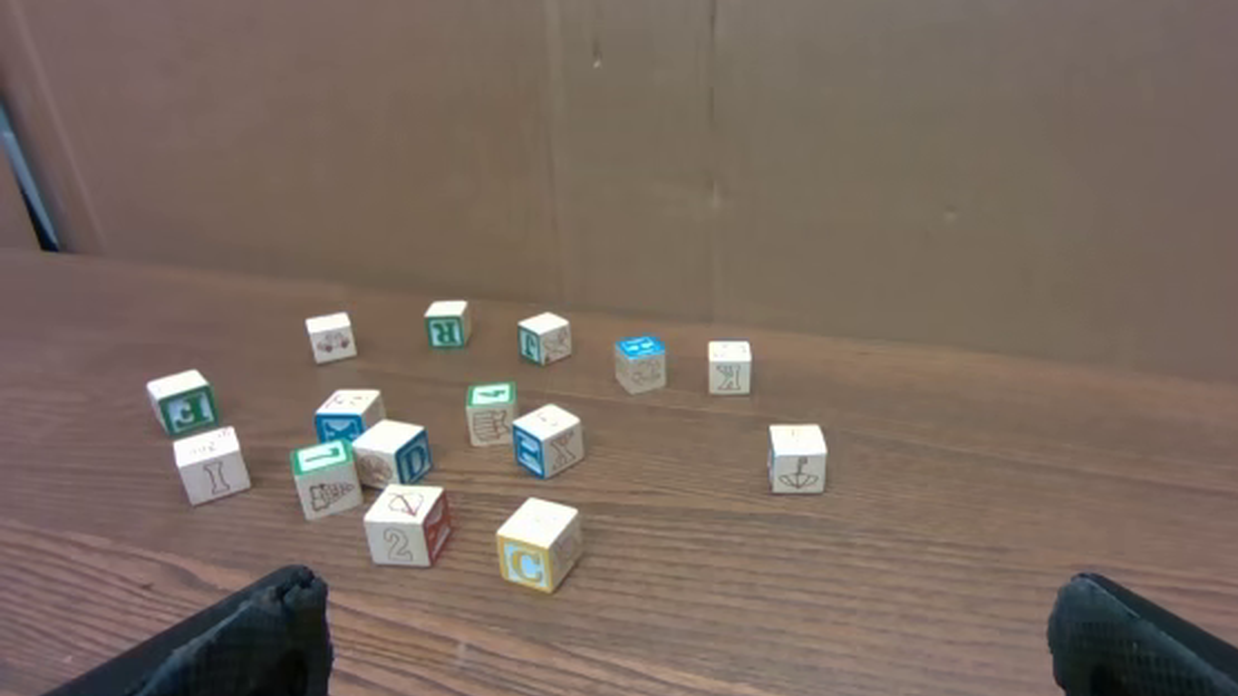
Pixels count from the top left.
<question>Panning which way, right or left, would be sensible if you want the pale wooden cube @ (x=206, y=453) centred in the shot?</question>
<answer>Left.</answer>
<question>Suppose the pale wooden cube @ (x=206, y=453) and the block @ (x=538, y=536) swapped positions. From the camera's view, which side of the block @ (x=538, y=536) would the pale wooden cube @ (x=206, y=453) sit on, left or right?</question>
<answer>Right.</answer>
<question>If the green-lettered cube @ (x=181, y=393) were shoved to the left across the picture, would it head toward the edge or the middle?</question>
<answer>The edge.</answer>
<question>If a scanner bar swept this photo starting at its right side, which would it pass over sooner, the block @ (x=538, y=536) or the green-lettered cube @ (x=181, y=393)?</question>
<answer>The block.</answer>
